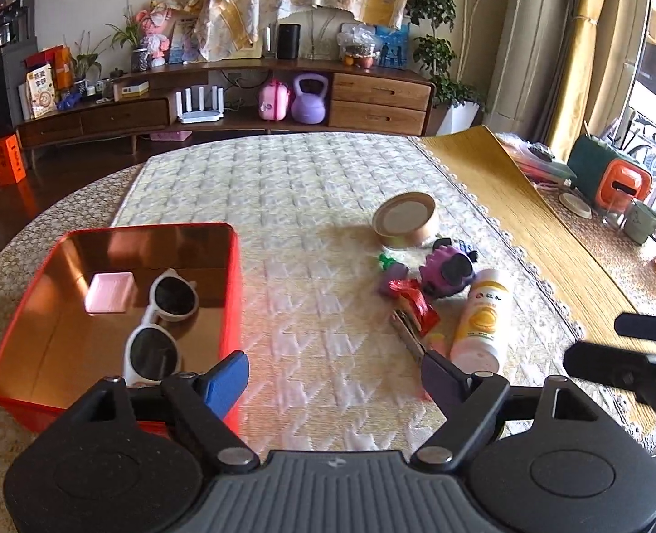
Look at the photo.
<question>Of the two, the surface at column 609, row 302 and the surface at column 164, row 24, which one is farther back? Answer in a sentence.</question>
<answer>It's the surface at column 164, row 24.</answer>
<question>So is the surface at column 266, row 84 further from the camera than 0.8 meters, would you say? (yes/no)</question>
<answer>Yes.</answer>
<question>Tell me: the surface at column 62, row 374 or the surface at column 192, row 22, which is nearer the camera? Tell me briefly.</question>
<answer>Looks like the surface at column 62, row 374.</answer>
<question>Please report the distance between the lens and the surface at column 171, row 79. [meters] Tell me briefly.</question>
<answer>Estimated at 1.48 meters.</answer>
